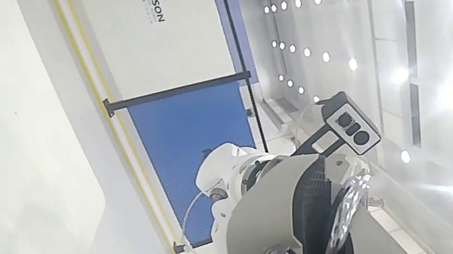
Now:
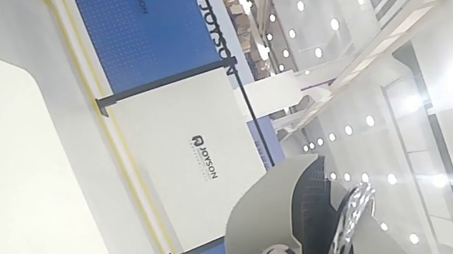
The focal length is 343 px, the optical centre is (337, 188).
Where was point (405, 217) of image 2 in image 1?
[359, 107]
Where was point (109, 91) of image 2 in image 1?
out of view
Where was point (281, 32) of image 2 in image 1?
out of view
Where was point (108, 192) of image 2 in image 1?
[33, 17]
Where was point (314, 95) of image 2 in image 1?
out of view
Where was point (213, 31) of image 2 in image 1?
out of view
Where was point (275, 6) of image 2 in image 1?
out of view
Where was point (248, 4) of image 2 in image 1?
out of view
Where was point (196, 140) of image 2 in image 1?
out of view
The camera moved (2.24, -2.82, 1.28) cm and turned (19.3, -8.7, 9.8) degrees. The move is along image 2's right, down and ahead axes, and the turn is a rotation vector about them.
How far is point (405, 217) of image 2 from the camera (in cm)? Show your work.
Same point in image 1: (359, 107)
Lens distortion: small
Corrected for the turn = (359, 107) rotated by (-19.3, 8.7, -9.8) degrees = (407, 216)
Shift in x = 407 - 405 = 2 px, too small to triangulate
Estimated depth ≈ 676.5 cm
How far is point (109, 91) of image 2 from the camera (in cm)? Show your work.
Same point in image 1: out of view, so can't triangulate
Estimated depth ≈ 275.1 cm
